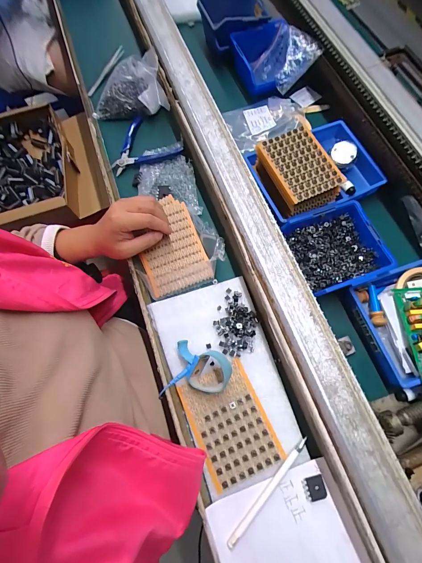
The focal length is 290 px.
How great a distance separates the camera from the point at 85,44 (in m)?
0.83

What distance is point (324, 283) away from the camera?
0.41 metres

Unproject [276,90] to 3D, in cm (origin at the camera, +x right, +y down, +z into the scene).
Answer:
(13.3, -38.7, 58.4)

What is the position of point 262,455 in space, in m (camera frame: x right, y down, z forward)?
(0.059, 0.198, 0.328)

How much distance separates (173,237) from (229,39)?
50.7 centimetres

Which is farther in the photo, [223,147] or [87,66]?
[87,66]

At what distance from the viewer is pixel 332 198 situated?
47.2 cm

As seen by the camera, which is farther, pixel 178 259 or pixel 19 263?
pixel 178 259

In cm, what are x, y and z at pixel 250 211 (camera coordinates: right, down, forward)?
(5.1, -9.2, 37.5)

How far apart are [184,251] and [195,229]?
3.7cm

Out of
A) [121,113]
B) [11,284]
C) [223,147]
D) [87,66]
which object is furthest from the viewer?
[87,66]

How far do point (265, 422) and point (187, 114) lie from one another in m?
0.45

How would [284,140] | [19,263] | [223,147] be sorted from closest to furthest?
[19,263], [223,147], [284,140]

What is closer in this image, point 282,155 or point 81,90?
point 282,155

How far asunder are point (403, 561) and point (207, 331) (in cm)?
27.8

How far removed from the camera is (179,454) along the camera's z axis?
10.41 inches

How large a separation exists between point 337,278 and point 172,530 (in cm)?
35.3

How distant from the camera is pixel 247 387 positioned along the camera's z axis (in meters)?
0.35

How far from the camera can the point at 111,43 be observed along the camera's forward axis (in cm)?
74.4

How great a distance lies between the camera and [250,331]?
369 millimetres

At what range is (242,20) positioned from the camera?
593 mm

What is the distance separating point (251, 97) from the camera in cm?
64.1

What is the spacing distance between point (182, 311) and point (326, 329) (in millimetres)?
183
